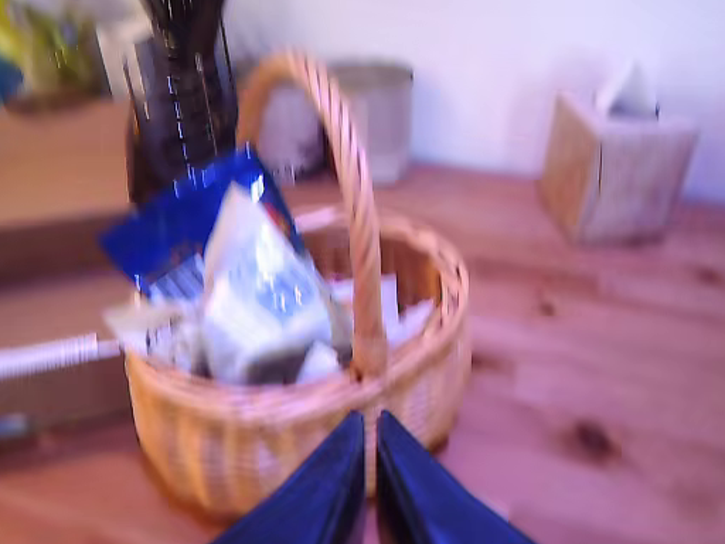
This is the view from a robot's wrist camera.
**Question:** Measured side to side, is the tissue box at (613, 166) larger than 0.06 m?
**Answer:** yes

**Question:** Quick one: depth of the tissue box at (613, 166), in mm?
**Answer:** The tissue box at (613, 166) sits about 599 mm away.

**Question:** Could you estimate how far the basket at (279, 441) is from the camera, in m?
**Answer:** Its depth is about 0.330 m.

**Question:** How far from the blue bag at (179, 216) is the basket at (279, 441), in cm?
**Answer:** Around 14.3 cm, point to point.

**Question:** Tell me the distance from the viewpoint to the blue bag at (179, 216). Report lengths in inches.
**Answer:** I'd estimate 14.7 in.

